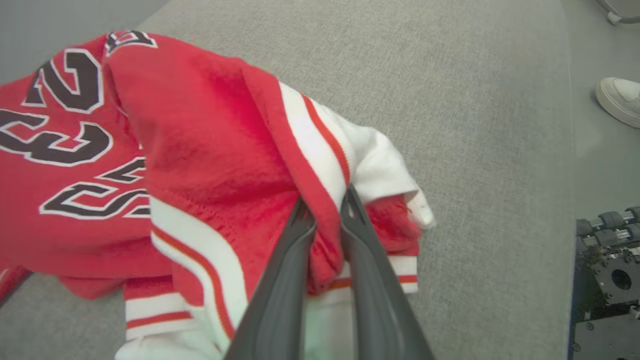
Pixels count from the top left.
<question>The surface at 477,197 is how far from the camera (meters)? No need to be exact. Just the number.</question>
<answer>0.15</answer>
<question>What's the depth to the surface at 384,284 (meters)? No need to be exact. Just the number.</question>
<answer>0.06</answer>
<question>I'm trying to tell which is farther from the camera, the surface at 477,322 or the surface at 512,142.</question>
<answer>surface at 512,142</answer>
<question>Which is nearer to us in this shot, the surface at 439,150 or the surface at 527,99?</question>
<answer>surface at 439,150</answer>
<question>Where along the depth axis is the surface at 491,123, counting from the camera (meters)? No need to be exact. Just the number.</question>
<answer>0.18</answer>
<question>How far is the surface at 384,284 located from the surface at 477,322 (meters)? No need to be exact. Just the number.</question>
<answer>0.10</answer>
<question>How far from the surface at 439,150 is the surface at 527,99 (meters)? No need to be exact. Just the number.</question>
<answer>0.11</answer>
